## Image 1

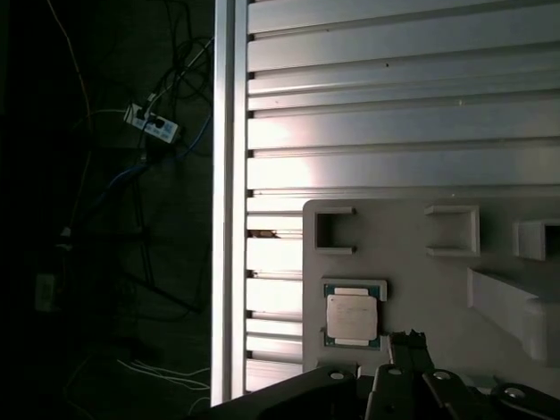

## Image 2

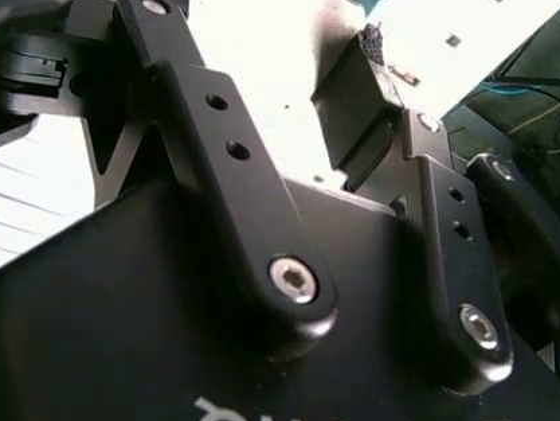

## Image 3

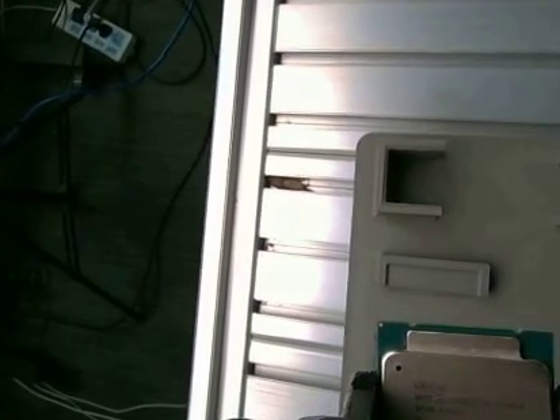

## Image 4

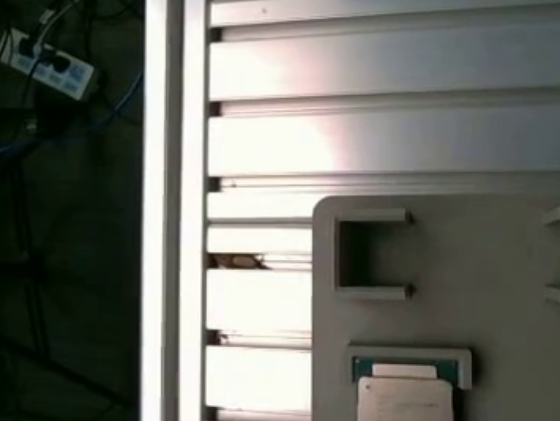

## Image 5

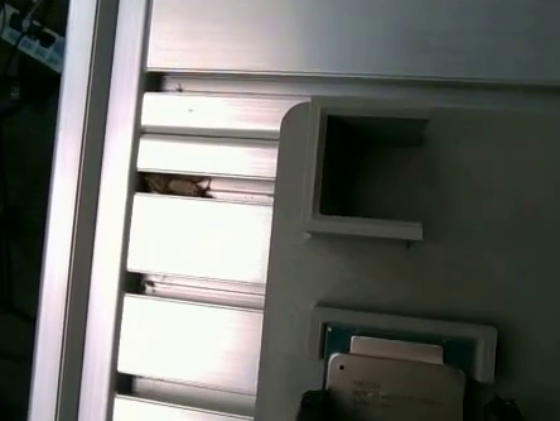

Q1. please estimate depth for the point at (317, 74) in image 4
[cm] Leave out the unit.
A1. 30.9

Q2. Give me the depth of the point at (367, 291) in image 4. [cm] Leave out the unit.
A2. 25.7

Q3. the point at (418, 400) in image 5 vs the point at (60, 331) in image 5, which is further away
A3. point at (60, 331) in image 5

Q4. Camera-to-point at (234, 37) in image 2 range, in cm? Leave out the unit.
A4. 14.8

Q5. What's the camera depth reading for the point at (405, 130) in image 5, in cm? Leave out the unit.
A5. 15.2

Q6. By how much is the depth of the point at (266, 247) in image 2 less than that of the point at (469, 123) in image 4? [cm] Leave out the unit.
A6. 21.5

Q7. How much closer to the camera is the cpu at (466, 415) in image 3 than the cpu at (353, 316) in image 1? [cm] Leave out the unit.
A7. 14.7

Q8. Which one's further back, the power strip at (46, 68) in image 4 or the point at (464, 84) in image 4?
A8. power strip at (46, 68) in image 4

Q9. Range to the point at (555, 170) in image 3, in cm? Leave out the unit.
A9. 29.3

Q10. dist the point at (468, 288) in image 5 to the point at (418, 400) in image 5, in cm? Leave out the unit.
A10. 3.9

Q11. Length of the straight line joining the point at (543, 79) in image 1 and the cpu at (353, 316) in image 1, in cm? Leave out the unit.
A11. 24.2

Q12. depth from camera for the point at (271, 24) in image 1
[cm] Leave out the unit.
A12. 34.3

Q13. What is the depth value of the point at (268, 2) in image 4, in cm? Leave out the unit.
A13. 31.8

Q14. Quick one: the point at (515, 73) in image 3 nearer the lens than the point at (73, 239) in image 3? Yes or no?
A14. yes

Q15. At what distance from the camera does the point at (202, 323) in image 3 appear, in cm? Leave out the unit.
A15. 33.6

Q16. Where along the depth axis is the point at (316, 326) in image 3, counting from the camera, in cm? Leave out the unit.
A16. 32.2

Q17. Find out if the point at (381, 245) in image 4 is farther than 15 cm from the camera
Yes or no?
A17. yes

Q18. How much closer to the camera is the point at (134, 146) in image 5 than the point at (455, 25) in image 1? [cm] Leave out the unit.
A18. 10.9

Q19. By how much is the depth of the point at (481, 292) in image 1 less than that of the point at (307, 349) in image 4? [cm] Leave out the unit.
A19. 4.5

